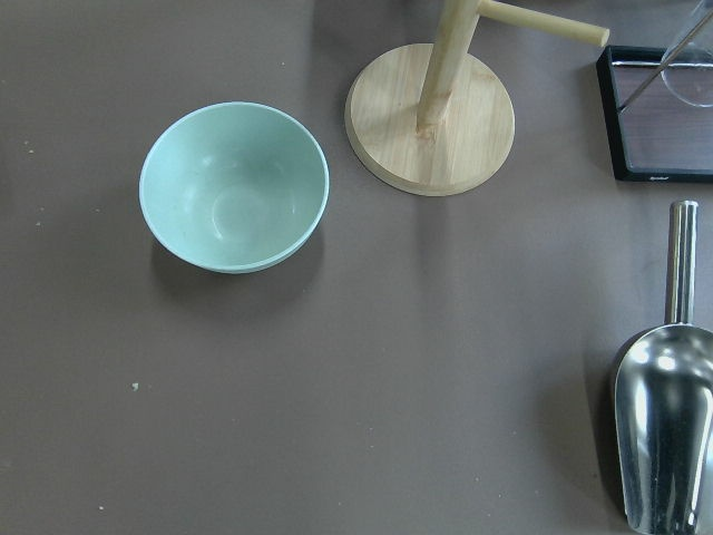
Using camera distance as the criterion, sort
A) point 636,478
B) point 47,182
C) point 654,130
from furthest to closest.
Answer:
point 654,130
point 47,182
point 636,478

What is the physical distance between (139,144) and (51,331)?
0.167 m

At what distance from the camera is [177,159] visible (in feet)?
1.270

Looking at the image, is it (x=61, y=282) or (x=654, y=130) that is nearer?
(x=61, y=282)

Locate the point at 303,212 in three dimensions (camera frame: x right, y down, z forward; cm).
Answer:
(-4.1, -4.0, 38.8)

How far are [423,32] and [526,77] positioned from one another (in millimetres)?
105

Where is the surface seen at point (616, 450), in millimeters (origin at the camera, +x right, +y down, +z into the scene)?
(190, 136, 377)

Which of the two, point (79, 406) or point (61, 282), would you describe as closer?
point (79, 406)

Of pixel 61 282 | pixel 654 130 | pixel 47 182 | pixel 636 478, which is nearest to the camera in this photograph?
pixel 636 478

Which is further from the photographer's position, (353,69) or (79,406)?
(353,69)

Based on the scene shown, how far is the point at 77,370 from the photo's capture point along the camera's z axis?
0.377 m

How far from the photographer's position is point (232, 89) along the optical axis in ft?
1.502

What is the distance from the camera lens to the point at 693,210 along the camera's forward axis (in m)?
0.379

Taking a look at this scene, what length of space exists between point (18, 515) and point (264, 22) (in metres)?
0.443

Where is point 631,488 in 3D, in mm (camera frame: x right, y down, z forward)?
(187, 152, 351)

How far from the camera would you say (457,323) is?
40.2 centimetres

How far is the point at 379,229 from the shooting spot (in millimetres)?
422

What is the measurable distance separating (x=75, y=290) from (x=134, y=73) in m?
0.202

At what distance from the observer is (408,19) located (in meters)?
0.492

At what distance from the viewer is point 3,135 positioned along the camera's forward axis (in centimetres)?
43.3

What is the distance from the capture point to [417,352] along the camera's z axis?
0.393 metres

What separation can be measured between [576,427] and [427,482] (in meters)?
0.119

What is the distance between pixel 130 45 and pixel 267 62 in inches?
4.95
